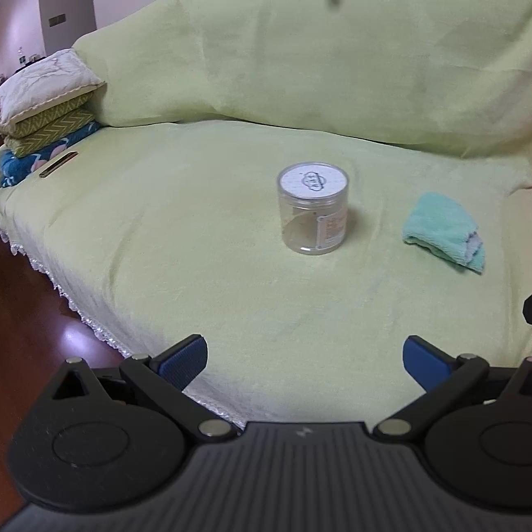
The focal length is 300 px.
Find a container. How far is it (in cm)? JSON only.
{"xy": [313, 191], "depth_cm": 34.1}
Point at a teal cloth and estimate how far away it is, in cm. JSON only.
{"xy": [438, 224], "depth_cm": 38.6}
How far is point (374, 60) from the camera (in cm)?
52.6
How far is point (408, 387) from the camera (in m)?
0.261
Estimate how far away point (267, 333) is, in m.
0.310
